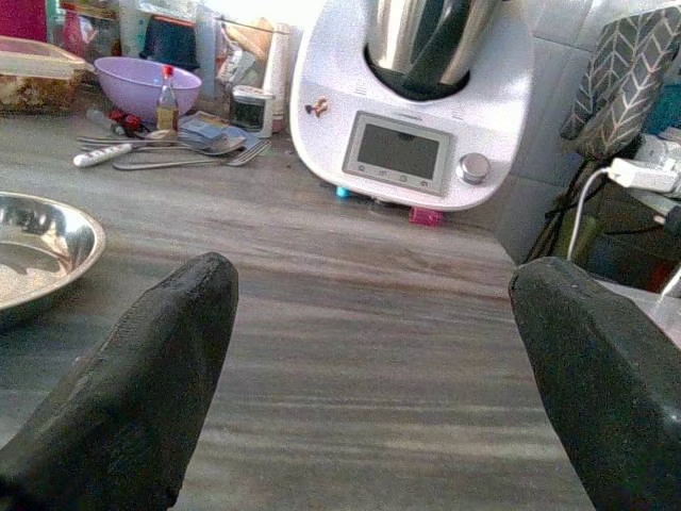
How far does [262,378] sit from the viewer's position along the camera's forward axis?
0.221 metres

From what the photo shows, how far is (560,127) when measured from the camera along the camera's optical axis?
2.433 ft

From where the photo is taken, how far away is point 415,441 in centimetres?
20.7

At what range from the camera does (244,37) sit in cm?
64.7

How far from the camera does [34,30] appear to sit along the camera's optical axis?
595 millimetres

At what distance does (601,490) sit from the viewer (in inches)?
2.74

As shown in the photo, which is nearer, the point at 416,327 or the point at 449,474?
the point at 449,474

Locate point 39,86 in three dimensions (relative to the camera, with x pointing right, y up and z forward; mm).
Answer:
(-344, 186, 494)

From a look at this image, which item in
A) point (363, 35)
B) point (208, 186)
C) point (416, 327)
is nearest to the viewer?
point (416, 327)

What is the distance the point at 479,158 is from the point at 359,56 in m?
0.196

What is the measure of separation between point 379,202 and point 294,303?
25.3cm

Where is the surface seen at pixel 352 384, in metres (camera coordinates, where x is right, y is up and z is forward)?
(0.008, -0.075, 0.232)

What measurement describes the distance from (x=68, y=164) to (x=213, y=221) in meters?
0.165

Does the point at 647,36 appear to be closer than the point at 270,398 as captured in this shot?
No

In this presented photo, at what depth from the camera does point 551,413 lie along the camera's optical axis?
0.281 ft

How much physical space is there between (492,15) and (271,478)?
540 mm

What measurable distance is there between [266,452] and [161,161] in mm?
379

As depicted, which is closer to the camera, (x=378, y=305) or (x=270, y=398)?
(x=270, y=398)

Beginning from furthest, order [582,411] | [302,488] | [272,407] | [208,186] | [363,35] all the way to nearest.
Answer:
[363,35], [208,186], [272,407], [302,488], [582,411]

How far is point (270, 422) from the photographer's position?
0.198 meters

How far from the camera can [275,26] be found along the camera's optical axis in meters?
0.650

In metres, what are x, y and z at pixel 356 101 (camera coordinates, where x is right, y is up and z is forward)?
(0.023, 0.175, 0.512)

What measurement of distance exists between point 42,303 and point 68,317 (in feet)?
0.061
